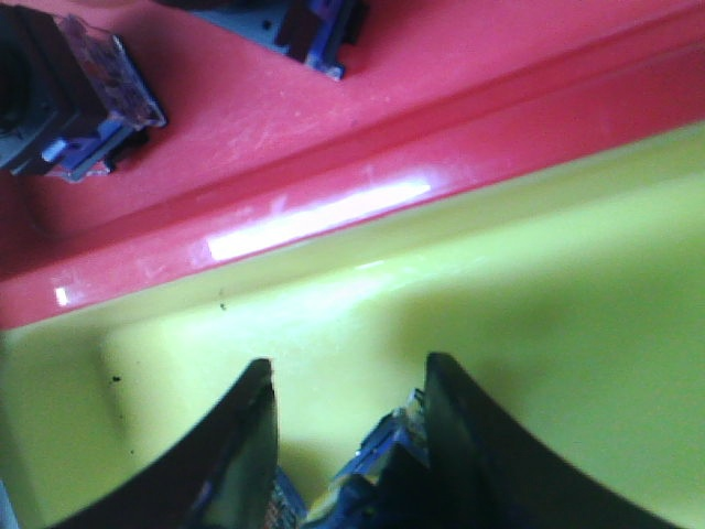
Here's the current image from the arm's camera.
Can you tell how far the button seen at (x=386, y=463) is from the camera?
106 mm
From where this photo was taken, how far away is the yellow tray seen at (x=530, y=287)?
140 mm
What depth does the camera see the spot at (x=636, y=184) at?
127 mm
Which one is farther, camera-wise: the spot at (x=444, y=28) or the red tray seen at (x=441, y=142)?
the spot at (x=444, y=28)
Which one is closer to the lens, the spot at (x=453, y=108) or the spot at (x=485, y=460), in this image?
the spot at (x=485, y=460)
How far does the camera sit from the spot at (x=278, y=355)?
166 mm
